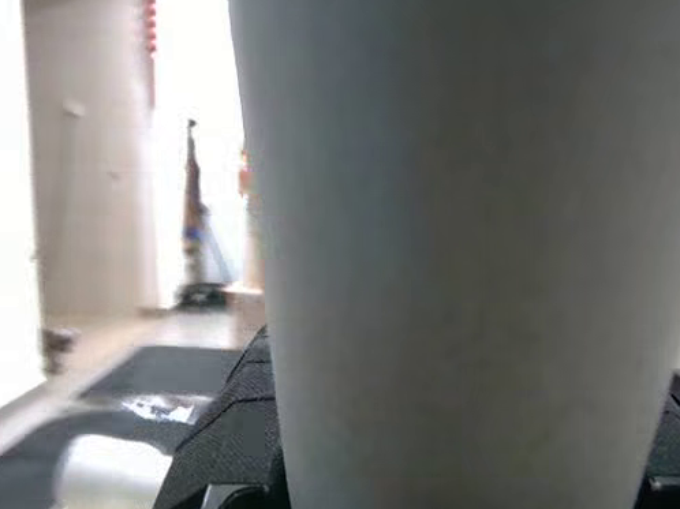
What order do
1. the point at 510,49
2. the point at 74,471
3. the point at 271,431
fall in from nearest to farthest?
the point at 510,49
the point at 271,431
the point at 74,471

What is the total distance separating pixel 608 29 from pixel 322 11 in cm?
2.1

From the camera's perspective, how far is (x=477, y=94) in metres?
0.041

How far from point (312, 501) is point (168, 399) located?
646 mm

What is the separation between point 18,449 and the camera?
0.537 meters

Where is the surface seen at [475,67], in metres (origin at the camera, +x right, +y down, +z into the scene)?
(0.010, -0.014, 0.040)

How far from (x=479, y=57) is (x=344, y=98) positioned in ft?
0.035

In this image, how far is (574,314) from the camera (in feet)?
0.153

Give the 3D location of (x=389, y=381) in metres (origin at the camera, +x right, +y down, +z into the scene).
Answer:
(0.005, 0.012, 0.051)

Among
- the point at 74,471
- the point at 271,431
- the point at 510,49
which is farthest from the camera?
the point at 74,471

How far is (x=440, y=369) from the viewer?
49mm

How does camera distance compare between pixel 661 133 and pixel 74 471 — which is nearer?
pixel 661 133

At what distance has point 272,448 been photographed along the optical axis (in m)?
0.063

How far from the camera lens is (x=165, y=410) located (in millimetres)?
622

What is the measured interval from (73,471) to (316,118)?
37.0cm

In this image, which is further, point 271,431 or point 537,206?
point 271,431

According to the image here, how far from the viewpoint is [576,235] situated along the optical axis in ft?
0.144

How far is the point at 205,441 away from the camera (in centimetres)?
6.5

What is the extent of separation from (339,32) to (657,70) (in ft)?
0.079

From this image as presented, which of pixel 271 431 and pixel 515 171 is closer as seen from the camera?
pixel 515 171

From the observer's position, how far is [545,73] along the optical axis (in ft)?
0.130

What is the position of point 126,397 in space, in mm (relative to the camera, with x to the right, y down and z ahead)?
(-252, 170, 660)
